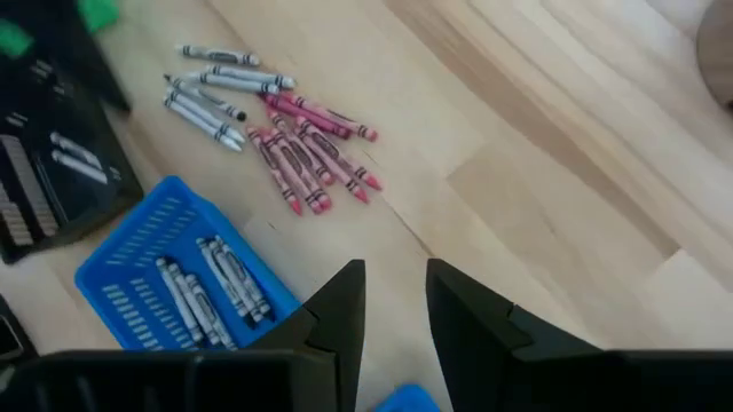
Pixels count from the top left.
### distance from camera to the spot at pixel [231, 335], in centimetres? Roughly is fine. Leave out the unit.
31

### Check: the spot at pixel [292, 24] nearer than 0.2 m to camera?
nope

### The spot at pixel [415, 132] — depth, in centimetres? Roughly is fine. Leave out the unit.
30

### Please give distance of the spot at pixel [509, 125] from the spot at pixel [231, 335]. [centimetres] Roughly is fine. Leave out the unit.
28

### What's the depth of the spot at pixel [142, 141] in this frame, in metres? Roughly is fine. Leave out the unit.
0.34

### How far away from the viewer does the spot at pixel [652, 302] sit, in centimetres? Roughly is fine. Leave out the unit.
27

